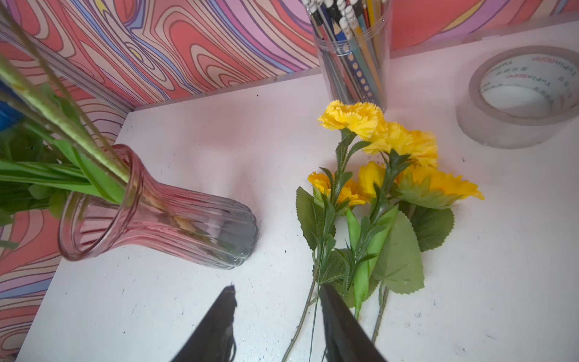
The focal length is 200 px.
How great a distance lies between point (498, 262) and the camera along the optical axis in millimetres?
216

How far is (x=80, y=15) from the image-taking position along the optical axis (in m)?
0.466

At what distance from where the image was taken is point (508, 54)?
0.791 ft

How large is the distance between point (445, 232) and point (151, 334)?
485 mm

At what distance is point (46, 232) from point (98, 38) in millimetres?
527

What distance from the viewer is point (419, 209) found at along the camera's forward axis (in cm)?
24.2

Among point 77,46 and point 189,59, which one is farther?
point 77,46

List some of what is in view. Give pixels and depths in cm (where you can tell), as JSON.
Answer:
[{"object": "laid-out yellow flowers", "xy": [372, 176], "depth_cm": 24.7}, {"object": "pink ribbed vase", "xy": [157, 225], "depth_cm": 20.3}, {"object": "tape roll", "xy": [526, 93]}, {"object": "pencil cup", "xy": [354, 62], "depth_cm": 23.8}]

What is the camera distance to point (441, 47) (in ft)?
1.075

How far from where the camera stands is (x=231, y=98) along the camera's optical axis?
508 mm

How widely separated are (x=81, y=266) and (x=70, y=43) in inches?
21.99

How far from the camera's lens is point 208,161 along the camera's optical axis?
0.462 m

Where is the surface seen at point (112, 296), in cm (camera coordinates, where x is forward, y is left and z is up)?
(44.1, 36.4, -23.5)

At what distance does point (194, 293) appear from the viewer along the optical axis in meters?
0.359

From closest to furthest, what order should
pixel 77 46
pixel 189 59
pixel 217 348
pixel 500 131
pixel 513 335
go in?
pixel 217 348 → pixel 513 335 → pixel 500 131 → pixel 189 59 → pixel 77 46

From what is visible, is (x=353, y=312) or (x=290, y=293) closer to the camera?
(x=353, y=312)

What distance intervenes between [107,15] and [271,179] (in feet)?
1.677

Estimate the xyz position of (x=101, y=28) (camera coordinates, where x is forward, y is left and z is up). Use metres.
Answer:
(0.484, 0.426, 0.341)
